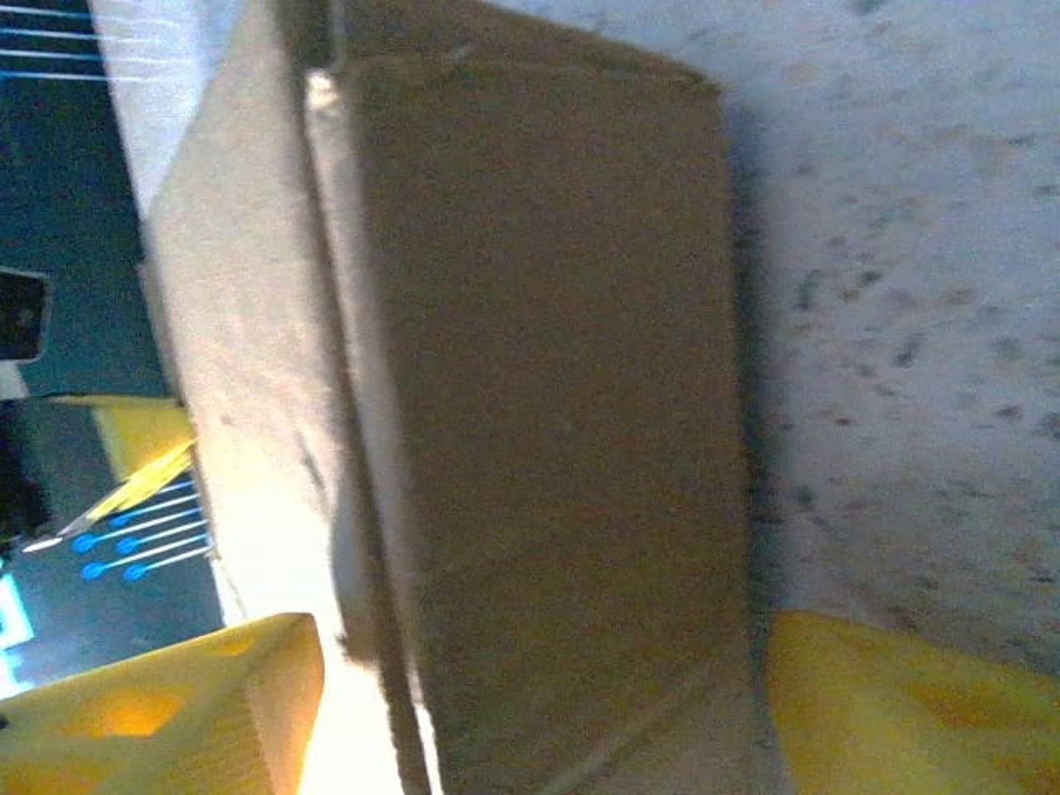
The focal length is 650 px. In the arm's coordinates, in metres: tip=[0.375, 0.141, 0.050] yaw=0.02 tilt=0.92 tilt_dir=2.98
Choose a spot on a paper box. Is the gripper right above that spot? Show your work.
Paper box: at (532, 333)
Going straight down, the gripper lands at: (542, 644)
Offset right in the picture ≈ 0.005 m
Offset up in the picture ≈ 0.046 m
Picture right, in the arm's axes = (cos(yaw), sin(yaw)) = (cos(0.02), sin(0.02)) = (1.000, 0.020)
Picture up, in the arm's axes = (-sin(yaw), cos(yaw)) = (-0.020, 1.000)
Move = offset right × picture right + offset up × picture up = 0.005 × (1.000, 0.020) + 0.046 × (-0.020, 1.000) = (0.004, 0.046) m
Goal = tip + move = (0.375, 0.141) + (0.004, 0.046) = (0.379, 0.187) m
Length of the move = √(0.004² + 0.046²) = 0.046 m
Lined up (within 0.02 m)? 0.046 ≥ 0.02, so no
